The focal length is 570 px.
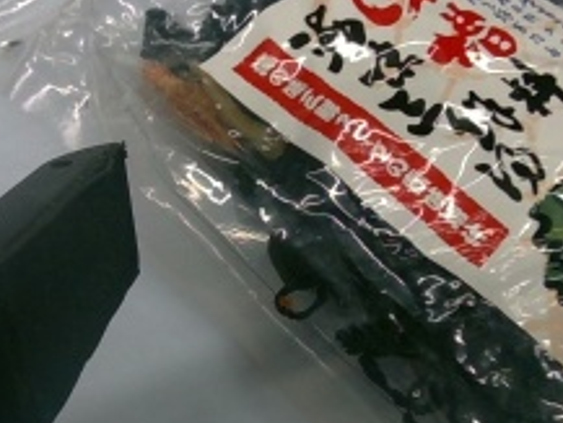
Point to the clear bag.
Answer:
(457, 190)

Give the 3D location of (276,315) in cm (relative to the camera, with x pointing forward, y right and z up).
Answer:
(13.4, -0.1, -2.4)

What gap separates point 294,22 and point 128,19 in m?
0.046

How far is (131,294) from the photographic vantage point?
0.442 ft

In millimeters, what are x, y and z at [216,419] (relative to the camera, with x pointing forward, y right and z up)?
(125, -14, -45)

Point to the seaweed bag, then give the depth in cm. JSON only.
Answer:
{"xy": [406, 190], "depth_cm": 12.6}

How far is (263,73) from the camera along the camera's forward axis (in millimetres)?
141

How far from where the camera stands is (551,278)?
11.7 cm

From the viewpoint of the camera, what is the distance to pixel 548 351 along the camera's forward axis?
11.0 cm

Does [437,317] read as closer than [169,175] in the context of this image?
Yes

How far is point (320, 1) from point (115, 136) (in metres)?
0.066

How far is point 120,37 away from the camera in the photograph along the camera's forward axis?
0.509ft

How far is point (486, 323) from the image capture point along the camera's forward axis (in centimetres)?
11.3

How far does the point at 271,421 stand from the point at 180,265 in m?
0.042

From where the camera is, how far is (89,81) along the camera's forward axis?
156mm

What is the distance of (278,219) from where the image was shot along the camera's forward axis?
5.03 inches

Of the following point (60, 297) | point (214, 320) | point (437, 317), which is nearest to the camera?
point (60, 297)

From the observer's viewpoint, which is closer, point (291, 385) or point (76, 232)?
point (76, 232)
